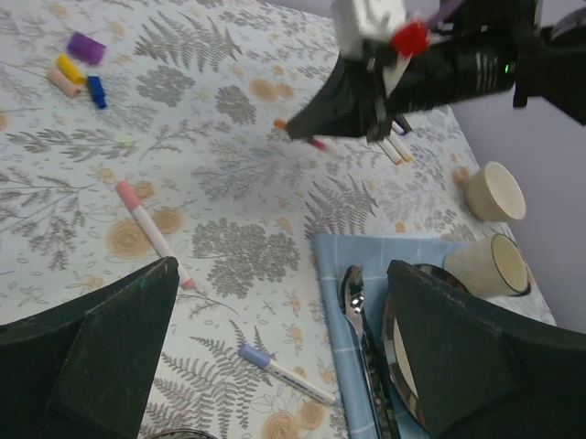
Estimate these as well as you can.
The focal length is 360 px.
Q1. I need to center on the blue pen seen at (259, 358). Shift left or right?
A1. For the blue pen seen at (259, 358), it's left.

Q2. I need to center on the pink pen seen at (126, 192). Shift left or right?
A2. For the pink pen seen at (126, 192), it's left.

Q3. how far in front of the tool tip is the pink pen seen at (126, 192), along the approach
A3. Around 162 mm to go.

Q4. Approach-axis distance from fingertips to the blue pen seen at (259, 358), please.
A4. Roughly 40 mm.

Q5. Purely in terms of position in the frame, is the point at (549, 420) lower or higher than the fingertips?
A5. In the frame, the point at (549, 420) appears lower than the fingertips.

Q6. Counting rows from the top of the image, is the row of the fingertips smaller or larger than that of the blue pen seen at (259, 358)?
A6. The row number is smaller for the fingertips.

